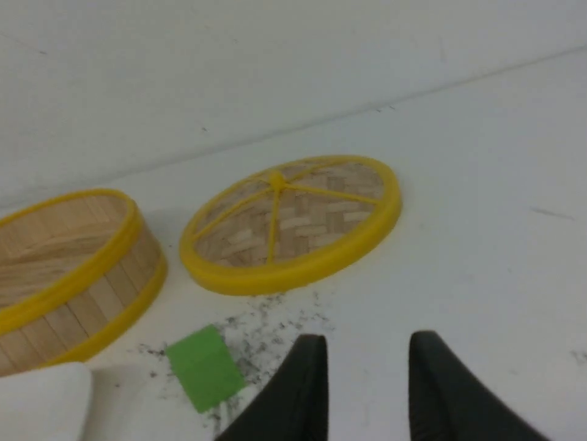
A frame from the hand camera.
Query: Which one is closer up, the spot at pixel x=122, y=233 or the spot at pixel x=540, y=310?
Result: the spot at pixel x=540, y=310
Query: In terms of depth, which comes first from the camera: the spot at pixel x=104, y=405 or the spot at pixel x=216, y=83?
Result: the spot at pixel x=104, y=405
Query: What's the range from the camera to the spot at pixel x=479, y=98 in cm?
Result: approx. 66.6 centimeters
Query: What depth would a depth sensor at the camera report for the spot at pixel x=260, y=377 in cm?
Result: approx. 37.5 centimeters
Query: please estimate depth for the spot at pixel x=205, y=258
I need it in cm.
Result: approx. 50.2 centimeters
